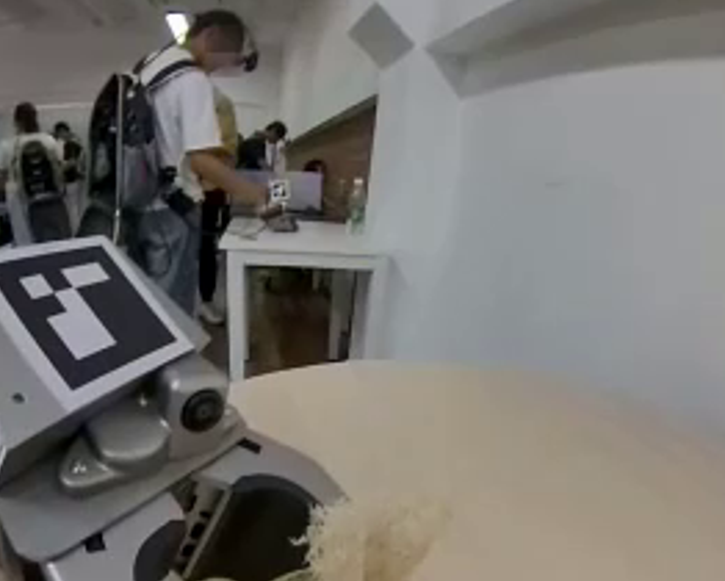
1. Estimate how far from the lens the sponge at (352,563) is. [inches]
About 3.5 in
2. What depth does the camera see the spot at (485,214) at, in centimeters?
About 120.3 cm
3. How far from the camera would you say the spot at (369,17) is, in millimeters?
About 1368 mm
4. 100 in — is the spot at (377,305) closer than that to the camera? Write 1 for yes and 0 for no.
1
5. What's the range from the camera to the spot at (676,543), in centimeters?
About 25.9 cm
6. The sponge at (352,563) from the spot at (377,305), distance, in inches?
About 50.7 in
